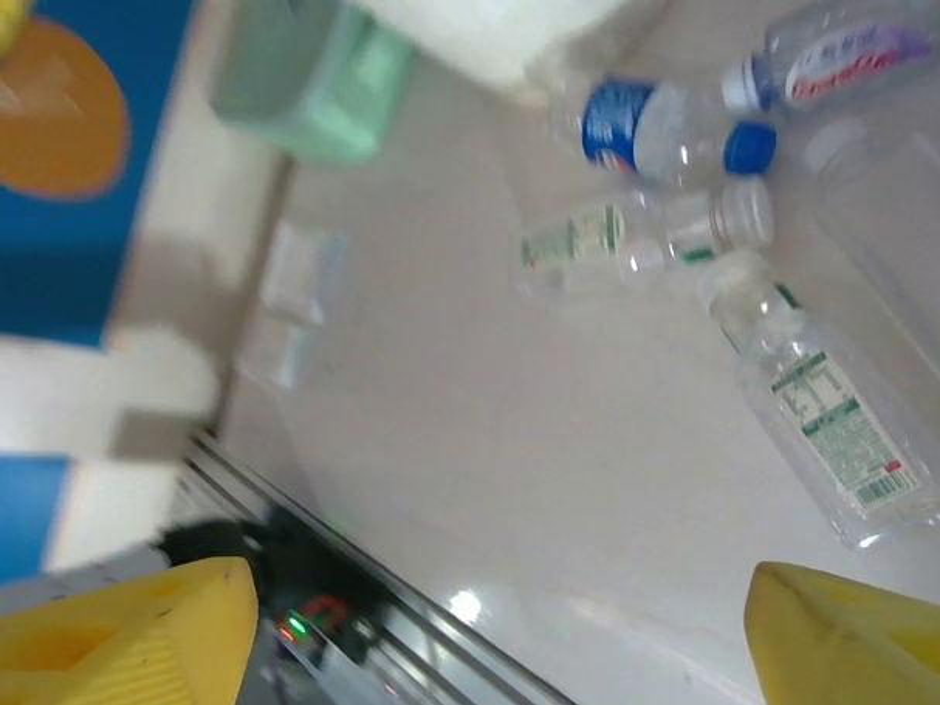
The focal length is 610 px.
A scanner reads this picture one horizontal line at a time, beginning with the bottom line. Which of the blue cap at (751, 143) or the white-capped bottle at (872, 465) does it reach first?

The white-capped bottle.

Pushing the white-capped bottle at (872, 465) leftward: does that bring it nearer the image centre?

Yes.

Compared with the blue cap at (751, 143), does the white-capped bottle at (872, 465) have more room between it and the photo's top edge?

Yes.

